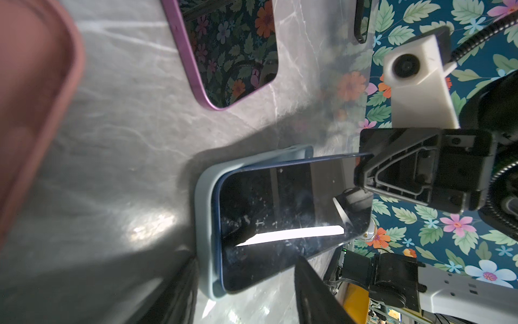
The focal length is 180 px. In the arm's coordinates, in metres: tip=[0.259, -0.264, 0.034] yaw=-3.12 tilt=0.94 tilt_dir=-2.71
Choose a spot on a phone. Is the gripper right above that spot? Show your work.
Phone: pixel (290, 209)
Where the gripper would land: (240, 264)
Error right in the picture ~ 0.034 m
Error up in the picture ~ 0.020 m
Picture right, in the arm's axes = (cos(yaw), sin(yaw)) = (cos(-3.12), sin(-3.12)) = (-1.000, -0.022)
Picture up, in the arm's axes = (-sin(yaw), cos(yaw)) = (0.022, -1.000)
Move = error right * picture right + error up * picture up = 0.034 * (-1.000, -0.022) + 0.020 * (0.022, -1.000) = (-0.034, -0.021) m
New position = tip + move = (0.259, -0.264) + (-0.034, -0.021) = (0.225, -0.285) m
Length of the move = sqrt((-0.034)**2 + (-0.021)**2) = 0.040 m
Lined up (within 0.02 m)? 0.040 >= 0.02, so no
